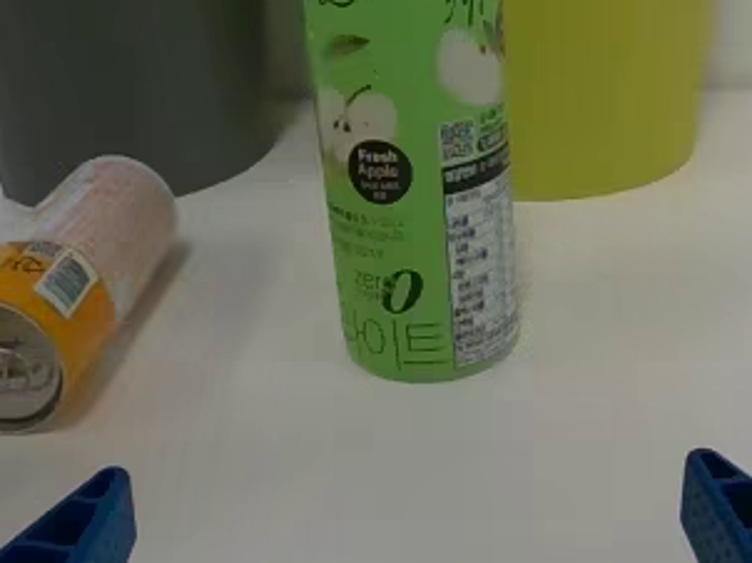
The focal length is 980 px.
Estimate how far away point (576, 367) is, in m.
0.34
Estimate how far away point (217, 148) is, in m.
0.52
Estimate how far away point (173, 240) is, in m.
0.42
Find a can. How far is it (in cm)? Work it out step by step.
Pixel: (16, 332)
Edge pixels: (1, 244), (105, 348)
Size in pixels = √((105 - 1)² + (348 - 244)²) = 147 px
True size ≈ 5.1 cm
Distance = focal length × true size / size in pixels = 980 × 5.1 / 147 = 34.0 cm
